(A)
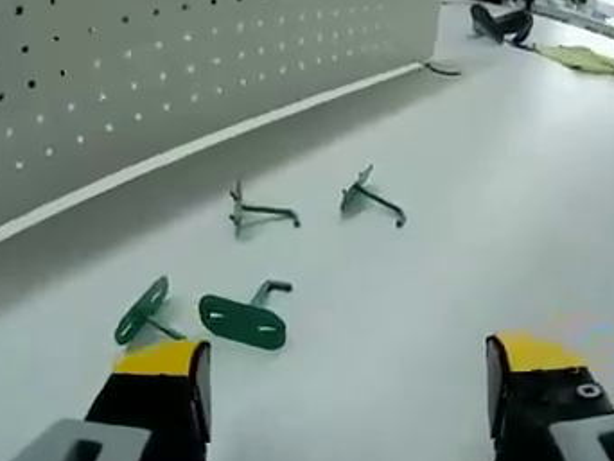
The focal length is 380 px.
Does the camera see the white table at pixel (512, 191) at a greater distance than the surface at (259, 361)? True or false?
true
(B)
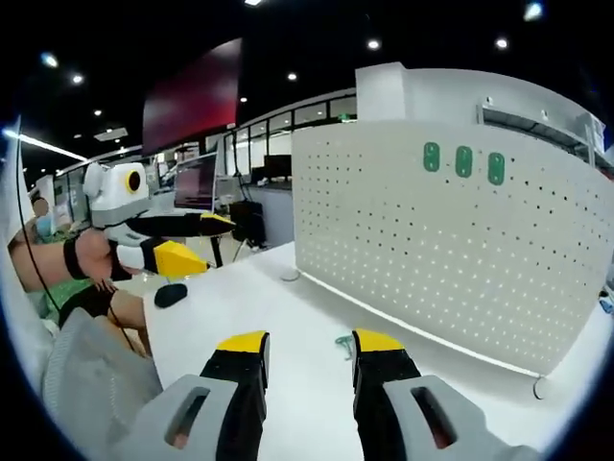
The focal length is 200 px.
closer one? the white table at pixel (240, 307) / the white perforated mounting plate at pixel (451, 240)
white perforated mounting plate
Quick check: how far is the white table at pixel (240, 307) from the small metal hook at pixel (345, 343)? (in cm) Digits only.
23.7
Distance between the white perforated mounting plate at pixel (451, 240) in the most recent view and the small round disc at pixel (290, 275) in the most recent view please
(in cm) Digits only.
40.4
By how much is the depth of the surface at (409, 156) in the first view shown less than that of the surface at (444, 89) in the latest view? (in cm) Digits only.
130.2
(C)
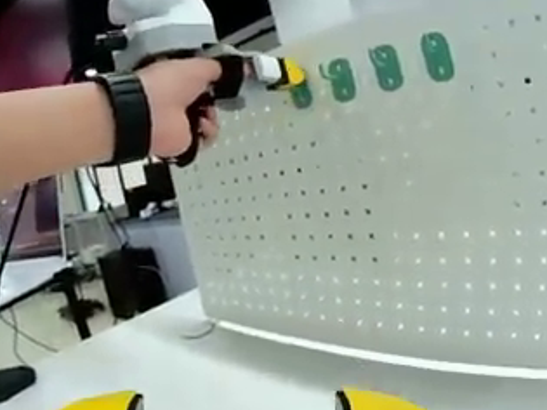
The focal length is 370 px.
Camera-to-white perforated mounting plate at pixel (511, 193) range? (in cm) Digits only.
27.4
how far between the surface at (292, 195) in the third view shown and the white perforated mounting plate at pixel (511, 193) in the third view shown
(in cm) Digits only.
24.2
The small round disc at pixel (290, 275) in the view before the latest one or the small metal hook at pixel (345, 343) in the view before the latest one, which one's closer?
small metal hook
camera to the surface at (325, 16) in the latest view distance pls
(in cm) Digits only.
255.8
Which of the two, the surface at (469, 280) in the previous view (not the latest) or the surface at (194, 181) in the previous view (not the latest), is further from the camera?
surface at (194, 181) in the previous view (not the latest)
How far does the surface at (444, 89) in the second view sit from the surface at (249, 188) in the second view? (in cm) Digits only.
307.1
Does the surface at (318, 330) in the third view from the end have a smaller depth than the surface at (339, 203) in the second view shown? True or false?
true
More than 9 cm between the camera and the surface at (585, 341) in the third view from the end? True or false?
true
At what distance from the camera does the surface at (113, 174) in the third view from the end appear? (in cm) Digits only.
27.8
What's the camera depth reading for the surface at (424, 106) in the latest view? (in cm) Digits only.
30.9
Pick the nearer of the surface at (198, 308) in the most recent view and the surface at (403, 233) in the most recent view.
surface at (403, 233) in the most recent view
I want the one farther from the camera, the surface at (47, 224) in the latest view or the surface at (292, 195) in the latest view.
surface at (47, 224) in the latest view
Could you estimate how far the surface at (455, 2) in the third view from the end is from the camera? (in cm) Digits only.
135.7
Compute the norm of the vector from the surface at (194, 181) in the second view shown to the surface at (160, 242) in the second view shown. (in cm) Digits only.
71.4
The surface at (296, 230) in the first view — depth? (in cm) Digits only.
24.8
